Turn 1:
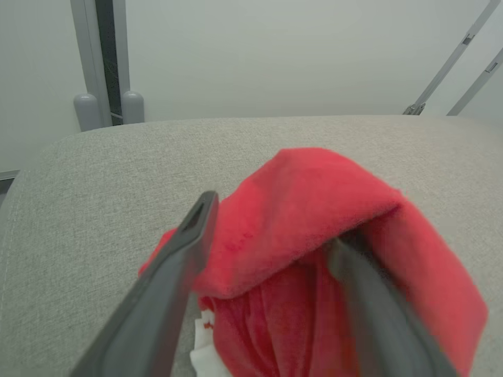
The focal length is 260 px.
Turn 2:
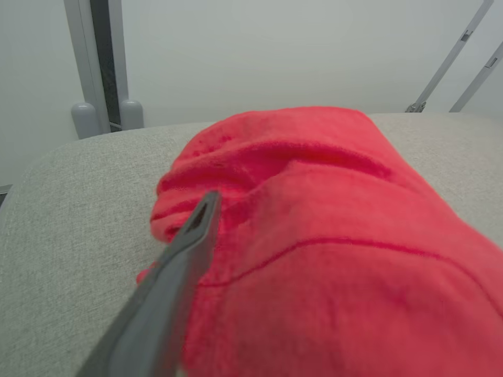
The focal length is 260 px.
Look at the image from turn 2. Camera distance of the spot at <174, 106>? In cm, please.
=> 55.7 centimetres
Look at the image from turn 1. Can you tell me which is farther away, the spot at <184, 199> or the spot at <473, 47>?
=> The spot at <473, 47>
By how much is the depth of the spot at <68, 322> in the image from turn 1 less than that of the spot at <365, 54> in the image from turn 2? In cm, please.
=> 52.7 centimetres
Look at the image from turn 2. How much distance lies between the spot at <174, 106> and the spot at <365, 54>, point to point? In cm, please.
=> 53.4 centimetres
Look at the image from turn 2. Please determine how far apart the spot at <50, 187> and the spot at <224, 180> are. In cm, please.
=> 17.3 centimetres
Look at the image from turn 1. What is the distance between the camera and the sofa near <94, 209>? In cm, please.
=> 20.3 centimetres
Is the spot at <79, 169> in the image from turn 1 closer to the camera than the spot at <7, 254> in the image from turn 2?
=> No
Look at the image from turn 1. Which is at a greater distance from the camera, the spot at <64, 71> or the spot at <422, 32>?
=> The spot at <422, 32>
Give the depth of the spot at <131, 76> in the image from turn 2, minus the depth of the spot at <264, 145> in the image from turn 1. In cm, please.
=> 17.8 centimetres
